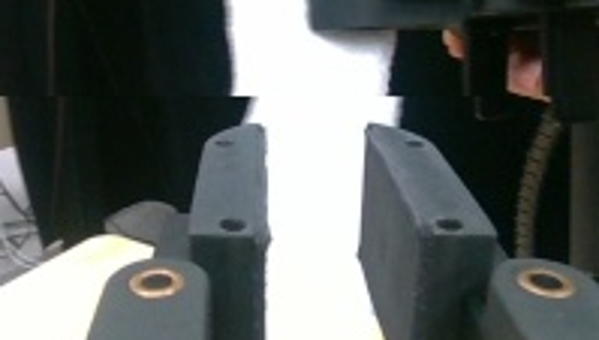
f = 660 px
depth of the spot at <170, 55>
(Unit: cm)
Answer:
139.8cm.
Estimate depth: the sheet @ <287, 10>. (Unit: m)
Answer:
0.154m.
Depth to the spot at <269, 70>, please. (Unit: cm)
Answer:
15.3cm.
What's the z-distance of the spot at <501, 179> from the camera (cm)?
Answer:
108.7cm.
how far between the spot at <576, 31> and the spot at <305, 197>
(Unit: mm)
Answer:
99mm.
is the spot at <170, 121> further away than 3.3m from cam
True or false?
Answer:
False.
